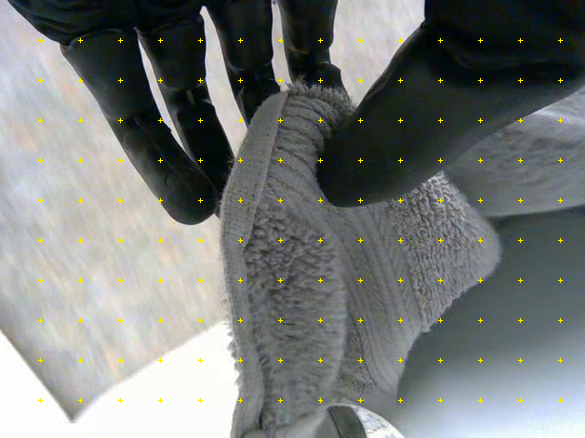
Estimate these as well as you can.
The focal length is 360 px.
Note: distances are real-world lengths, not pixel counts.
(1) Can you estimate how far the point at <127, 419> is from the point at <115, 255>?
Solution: 237 millimetres.
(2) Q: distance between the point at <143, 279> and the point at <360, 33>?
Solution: 563 millimetres.
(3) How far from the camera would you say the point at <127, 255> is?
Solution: 570 millimetres.
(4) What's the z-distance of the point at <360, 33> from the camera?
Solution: 632 millimetres.
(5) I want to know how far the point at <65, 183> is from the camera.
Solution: 538 millimetres.
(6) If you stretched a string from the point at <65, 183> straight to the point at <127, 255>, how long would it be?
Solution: 140 millimetres.
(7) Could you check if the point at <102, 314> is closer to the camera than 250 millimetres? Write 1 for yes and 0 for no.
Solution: 0
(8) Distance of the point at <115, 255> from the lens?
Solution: 565 millimetres.
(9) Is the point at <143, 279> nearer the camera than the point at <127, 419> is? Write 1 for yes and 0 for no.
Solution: 0
